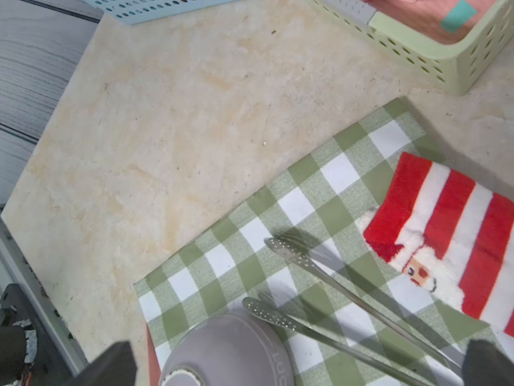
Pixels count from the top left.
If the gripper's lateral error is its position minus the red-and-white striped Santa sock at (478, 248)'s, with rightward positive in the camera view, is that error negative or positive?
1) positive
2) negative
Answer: 2)
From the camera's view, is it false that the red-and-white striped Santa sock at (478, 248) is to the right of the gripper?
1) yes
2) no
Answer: 2)
